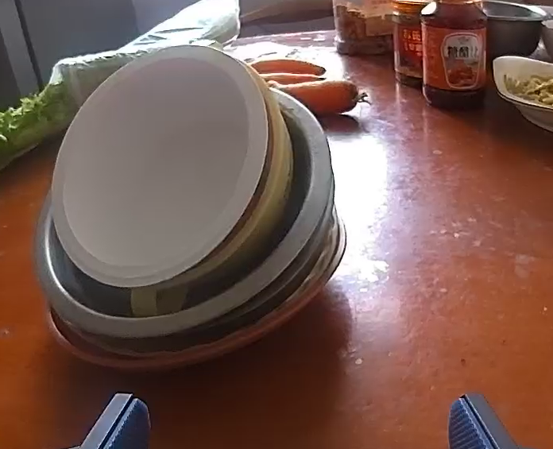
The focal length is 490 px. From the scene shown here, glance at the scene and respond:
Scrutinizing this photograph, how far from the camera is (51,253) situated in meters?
0.215

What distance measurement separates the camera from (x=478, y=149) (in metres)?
0.361

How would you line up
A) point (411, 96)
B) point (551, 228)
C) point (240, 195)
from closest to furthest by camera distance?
point (240, 195), point (551, 228), point (411, 96)

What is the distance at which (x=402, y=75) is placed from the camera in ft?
1.669

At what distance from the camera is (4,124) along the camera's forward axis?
0.451 meters

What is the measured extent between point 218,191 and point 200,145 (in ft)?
0.078

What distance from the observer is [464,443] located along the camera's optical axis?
98mm

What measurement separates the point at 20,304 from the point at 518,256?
0.301 m

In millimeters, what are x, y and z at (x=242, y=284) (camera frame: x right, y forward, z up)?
(-13, 180, -22)

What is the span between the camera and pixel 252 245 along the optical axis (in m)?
0.187

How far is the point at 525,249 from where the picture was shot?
253 mm

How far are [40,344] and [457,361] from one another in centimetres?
21.6

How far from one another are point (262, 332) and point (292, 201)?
5.4 centimetres

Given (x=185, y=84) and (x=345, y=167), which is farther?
(x=345, y=167)

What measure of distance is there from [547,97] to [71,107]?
1.622 feet

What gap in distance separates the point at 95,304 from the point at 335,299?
11.7 centimetres

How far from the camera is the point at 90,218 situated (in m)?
0.208

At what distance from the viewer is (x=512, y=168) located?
0.333 metres

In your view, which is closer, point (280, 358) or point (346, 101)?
point (280, 358)

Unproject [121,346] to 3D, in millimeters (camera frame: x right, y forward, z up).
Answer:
(-63, 187, -48)

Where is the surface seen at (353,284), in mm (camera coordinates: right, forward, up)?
(40, 251, -31)

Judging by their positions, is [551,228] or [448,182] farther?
[448,182]

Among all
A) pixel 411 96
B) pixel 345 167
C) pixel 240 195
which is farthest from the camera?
pixel 411 96
